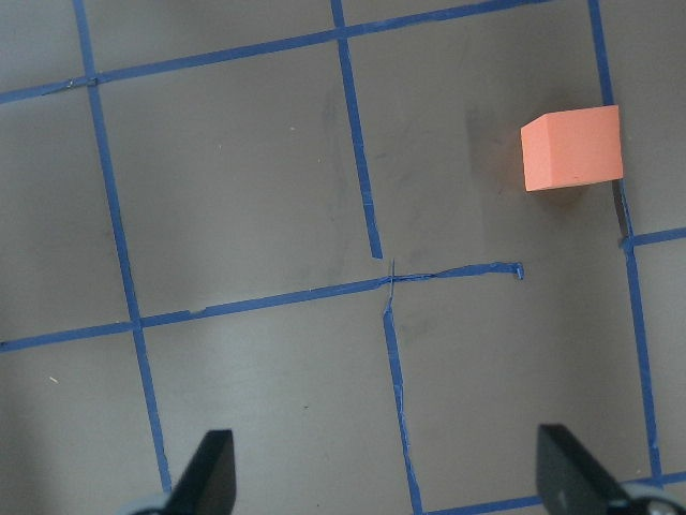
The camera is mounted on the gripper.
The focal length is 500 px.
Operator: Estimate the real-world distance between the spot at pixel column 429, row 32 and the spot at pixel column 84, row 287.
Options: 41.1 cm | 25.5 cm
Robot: 41.1 cm
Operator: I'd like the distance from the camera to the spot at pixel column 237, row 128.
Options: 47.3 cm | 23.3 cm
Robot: 47.3 cm
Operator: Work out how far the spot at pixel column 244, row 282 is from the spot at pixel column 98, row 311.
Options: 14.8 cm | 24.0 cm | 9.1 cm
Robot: 14.8 cm
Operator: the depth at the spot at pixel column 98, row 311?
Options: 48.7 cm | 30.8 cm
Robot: 48.7 cm
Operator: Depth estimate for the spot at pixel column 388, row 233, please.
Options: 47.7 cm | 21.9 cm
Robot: 47.7 cm
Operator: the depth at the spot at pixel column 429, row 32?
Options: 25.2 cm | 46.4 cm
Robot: 46.4 cm
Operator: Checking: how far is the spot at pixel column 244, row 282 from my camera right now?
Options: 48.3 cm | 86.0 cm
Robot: 48.3 cm
